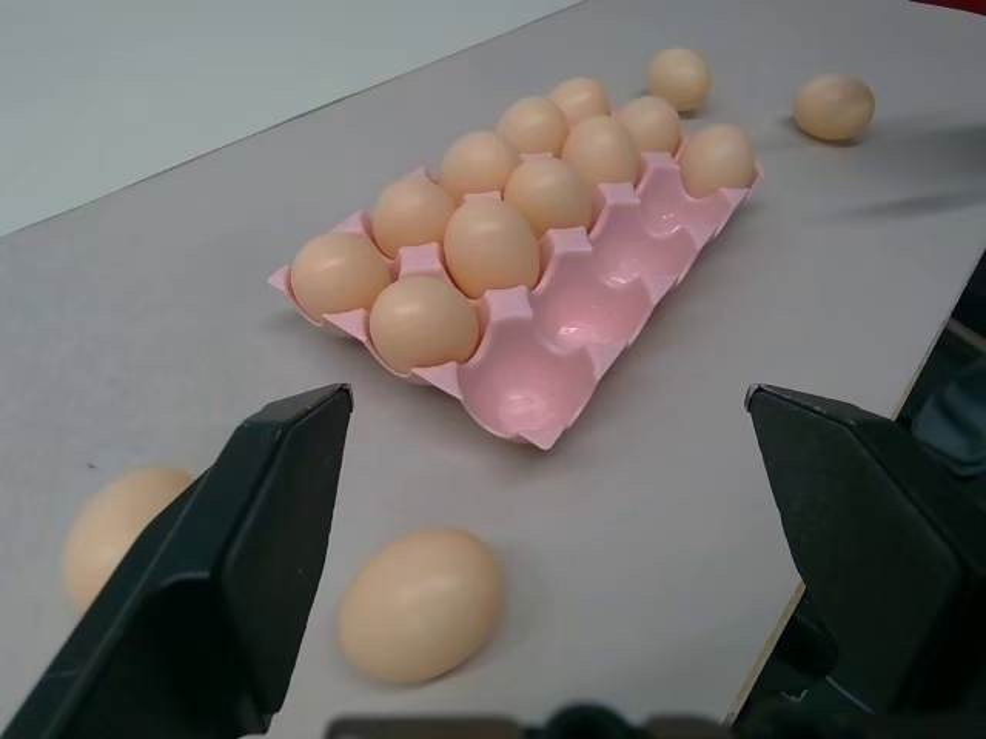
The egg located at (422, 607): how wide? Reply in plain English.
Approximately 50 mm.
